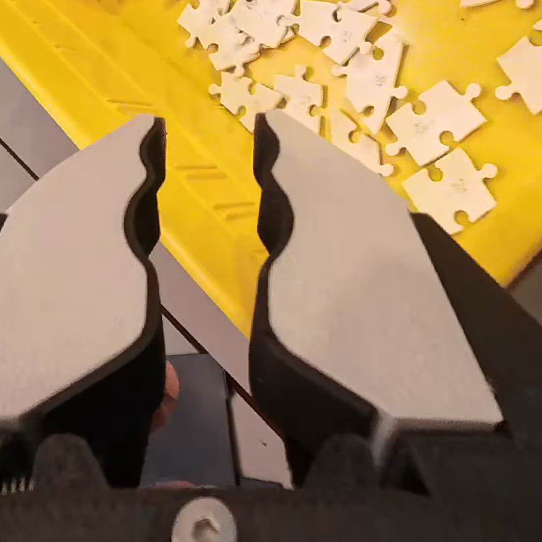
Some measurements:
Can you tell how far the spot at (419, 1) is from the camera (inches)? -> Around 8.3 inches.
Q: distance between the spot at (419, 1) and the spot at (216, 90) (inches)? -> Around 4.1 inches.
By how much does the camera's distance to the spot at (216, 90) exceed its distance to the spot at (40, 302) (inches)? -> Around 7.3 inches.
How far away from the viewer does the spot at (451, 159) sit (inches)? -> Around 8.4 inches.
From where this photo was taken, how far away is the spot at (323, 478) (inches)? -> Around 2.5 inches.
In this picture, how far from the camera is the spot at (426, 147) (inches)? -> Around 8.6 inches.
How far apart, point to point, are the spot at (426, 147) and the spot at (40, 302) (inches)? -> Around 7.1 inches.
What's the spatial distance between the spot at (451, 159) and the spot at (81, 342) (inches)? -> Around 7.1 inches.
